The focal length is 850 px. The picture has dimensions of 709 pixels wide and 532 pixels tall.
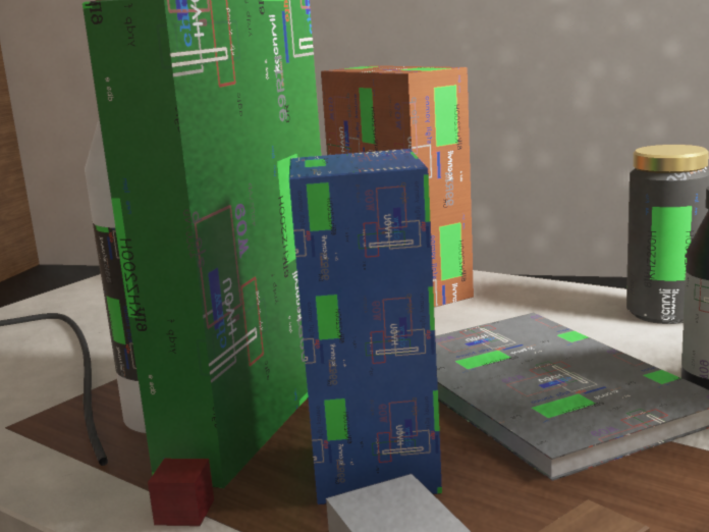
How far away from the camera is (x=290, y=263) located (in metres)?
0.60

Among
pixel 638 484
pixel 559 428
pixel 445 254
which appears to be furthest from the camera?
pixel 445 254

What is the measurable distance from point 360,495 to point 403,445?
0.05 metres

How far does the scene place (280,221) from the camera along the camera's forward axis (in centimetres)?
58.5

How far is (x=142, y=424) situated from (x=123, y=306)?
0.09 meters

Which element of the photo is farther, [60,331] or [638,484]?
[60,331]

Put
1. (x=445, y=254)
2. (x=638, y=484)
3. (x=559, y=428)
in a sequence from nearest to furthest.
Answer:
(x=638, y=484) < (x=559, y=428) < (x=445, y=254)

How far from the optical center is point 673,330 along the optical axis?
726 millimetres

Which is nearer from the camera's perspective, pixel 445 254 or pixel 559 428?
pixel 559 428

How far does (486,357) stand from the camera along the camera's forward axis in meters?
0.66

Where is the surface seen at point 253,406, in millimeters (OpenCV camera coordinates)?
(-66, 91, 555)

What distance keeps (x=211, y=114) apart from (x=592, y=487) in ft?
1.02

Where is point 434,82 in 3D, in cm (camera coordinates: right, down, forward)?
(7.2, -16.5, 76.8)

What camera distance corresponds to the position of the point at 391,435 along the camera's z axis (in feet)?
1.60

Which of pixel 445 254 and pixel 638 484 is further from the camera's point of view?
pixel 445 254

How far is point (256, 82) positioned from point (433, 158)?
10.92 inches

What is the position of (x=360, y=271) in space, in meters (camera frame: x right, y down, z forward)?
(0.003, 0.003, 0.460)

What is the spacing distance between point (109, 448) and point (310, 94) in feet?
0.95

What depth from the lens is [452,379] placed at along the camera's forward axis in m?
0.62

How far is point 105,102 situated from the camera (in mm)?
472

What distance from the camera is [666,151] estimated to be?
0.72 metres

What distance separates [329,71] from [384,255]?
0.46 meters

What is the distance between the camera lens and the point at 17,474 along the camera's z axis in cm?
55.8
